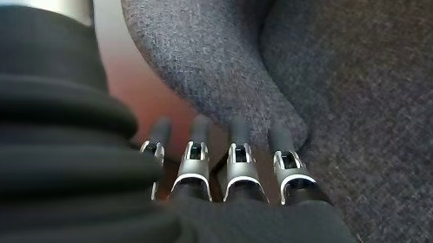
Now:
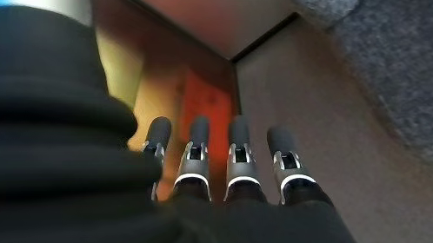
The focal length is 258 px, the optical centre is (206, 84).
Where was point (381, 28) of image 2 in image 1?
[336, 158]
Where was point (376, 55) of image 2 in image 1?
[340, 188]
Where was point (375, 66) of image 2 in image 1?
[343, 199]
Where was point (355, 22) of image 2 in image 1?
[313, 152]
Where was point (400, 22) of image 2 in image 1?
[348, 152]
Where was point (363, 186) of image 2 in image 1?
out of view
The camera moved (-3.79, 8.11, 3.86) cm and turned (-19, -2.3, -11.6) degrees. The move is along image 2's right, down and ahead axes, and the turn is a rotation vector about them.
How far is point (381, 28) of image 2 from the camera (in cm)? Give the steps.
Match in image 1: (336, 158)
Lens distortion: small
Without the rotation = (336, 158) rotated by (19, 2.3, 11.6) degrees = (333, 96)
Parallax in y = 96 - 28 = 68 px
Pixels from centre = 96 - 84 = 12 px
Depth = (focal length · move down - pixels from centre · move ahead) / parallax = (258 · 8.11 - 12 · 3.86) / 68 = (2092.38 - 46.32) / 68 = 2046.06 / 68 = 30.1 cm
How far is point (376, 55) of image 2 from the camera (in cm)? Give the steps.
Match in image 1: (340, 188)
Lens distortion: small
Without the rotation = (340, 188) rotated by (19, 2.3, 11.6) degrees = (327, 122)
Parallax in y = 122 - 55 = 67 px
Pixels from centre = 122 - 84 = 38 px
Depth = (focal length · move down - pixels from centre · move ahead) / parallax = (258 · 8.11 - 38 · 3.86) / 67 = (2092.38 - 146.68) / 67 = 1945.7 / 67 = 29.0 cm
